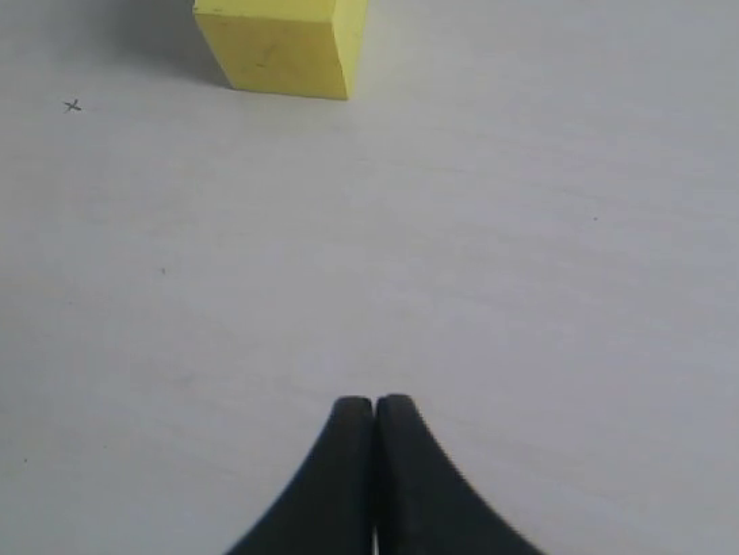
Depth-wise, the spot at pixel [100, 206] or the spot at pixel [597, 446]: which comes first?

the spot at pixel [597, 446]

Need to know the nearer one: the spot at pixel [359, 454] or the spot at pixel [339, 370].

the spot at pixel [359, 454]

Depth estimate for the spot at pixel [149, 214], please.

12.6 in

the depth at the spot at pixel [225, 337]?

11.8 in

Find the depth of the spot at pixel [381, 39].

13.2 in

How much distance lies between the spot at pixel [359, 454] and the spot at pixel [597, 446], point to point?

8.1 in

